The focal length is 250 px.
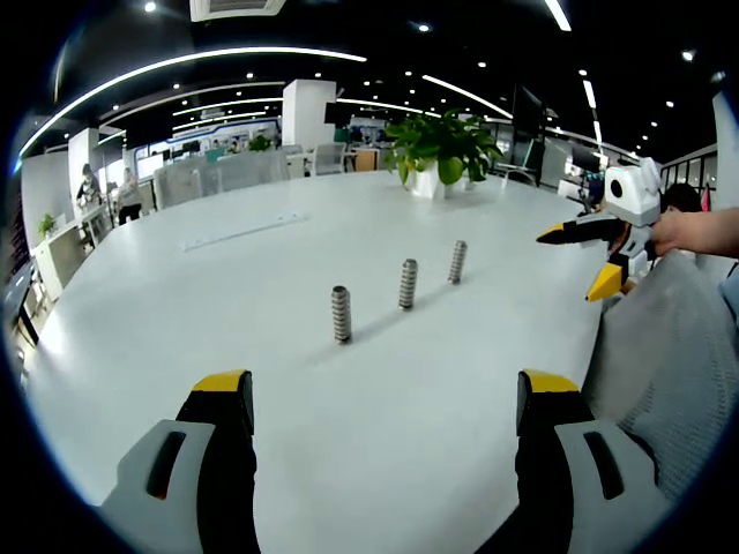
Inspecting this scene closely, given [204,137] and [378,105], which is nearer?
[204,137]

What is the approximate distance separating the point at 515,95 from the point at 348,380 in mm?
1938

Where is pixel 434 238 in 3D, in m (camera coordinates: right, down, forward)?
(0.104, -0.059, 0.448)

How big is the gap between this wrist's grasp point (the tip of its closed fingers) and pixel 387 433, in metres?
0.061

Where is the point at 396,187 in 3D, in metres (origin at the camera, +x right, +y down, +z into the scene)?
(0.065, -0.309, 0.882)

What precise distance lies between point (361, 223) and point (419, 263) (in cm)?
19.8

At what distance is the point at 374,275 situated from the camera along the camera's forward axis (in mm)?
326

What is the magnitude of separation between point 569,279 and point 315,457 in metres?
0.442

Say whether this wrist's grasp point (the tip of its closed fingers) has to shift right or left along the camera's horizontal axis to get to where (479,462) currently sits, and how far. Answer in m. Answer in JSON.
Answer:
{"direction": "right", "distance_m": 0.065}

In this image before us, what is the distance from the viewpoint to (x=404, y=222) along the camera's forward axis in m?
0.523

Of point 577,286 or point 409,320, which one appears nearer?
point 409,320

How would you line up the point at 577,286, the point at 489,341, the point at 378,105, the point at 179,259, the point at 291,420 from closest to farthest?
the point at 291,420
the point at 489,341
the point at 577,286
the point at 179,259
the point at 378,105

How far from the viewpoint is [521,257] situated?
15.55 inches

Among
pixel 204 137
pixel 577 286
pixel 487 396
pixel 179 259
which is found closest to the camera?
pixel 487 396

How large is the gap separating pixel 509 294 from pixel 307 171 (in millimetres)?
3162

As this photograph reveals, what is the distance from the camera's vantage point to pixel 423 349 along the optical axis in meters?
0.215

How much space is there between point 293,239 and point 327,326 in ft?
0.786

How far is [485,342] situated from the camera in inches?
8.72

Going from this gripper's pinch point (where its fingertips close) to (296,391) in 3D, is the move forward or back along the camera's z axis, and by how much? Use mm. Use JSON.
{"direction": "forward", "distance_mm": 52}

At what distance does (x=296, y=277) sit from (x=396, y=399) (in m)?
0.211

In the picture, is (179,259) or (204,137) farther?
(204,137)

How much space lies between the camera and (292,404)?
157 mm

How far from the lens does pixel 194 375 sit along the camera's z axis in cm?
16.0

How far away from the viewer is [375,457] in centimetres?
12.6

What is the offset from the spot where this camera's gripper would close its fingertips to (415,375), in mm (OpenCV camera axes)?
(26, 29, 73)

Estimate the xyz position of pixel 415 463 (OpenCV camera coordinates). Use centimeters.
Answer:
(2.3, 12.6, 12.1)

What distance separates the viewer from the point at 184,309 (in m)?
0.234
